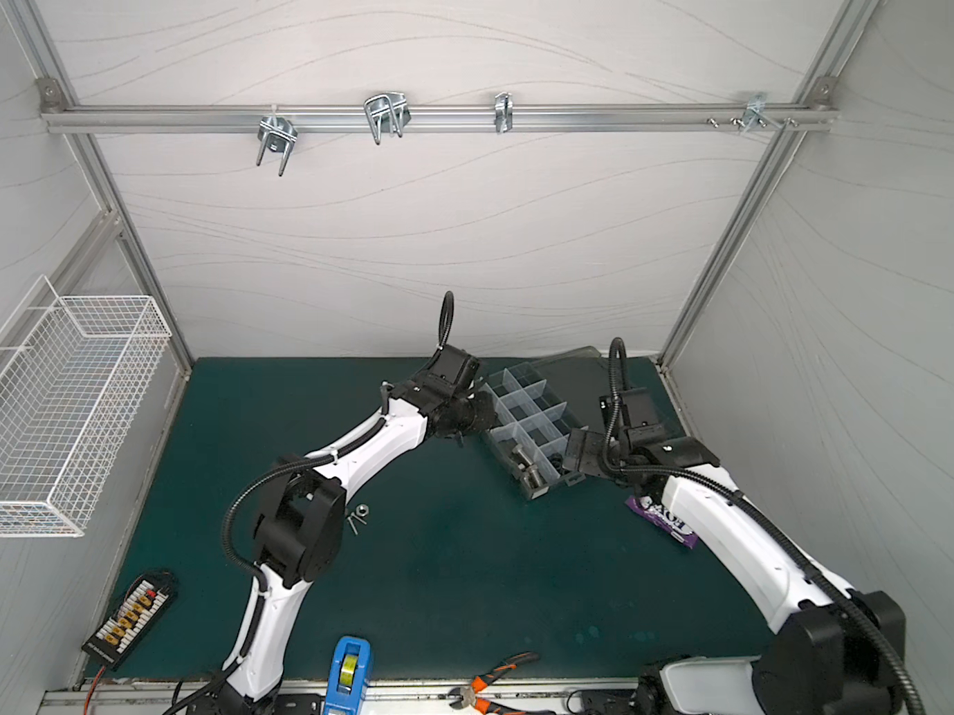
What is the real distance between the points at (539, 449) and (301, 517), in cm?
58.5
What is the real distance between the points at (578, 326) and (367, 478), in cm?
80.0
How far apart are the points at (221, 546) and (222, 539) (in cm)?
1.0
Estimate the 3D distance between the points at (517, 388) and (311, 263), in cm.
52.2
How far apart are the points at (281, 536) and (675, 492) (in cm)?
44.3
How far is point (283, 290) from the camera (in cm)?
111.9
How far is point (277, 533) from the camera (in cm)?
56.8
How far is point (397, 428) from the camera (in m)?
0.647
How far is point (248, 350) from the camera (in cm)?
126.3
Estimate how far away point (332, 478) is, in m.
0.559
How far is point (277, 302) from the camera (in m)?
1.151
